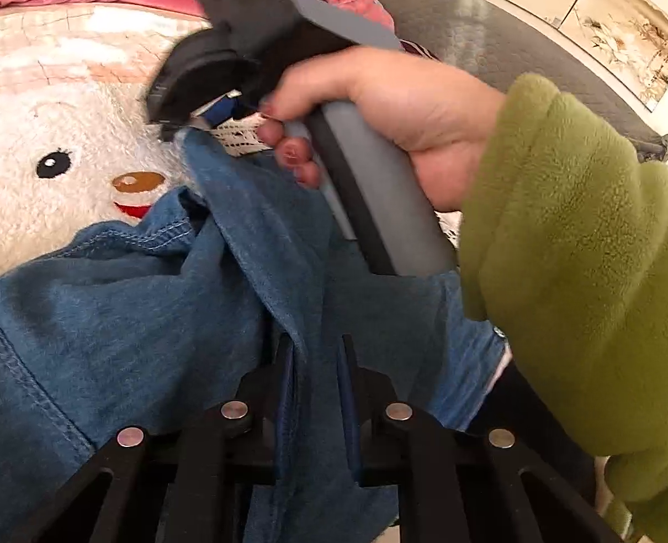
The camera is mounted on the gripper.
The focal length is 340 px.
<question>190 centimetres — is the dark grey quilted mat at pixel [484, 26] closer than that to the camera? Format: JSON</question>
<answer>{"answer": true}</answer>
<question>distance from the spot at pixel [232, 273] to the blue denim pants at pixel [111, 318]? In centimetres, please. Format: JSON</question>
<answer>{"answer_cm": 5.4}</answer>
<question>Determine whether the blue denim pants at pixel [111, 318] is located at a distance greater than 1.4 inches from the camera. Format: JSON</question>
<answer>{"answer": true}</answer>
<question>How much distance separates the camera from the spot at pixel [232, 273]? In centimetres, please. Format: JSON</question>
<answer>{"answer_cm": 13.0}</answer>
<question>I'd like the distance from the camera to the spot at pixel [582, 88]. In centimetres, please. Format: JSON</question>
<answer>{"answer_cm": 98.8}</answer>
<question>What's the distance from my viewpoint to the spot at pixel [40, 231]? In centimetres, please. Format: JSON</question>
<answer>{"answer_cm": 12.7}</answer>
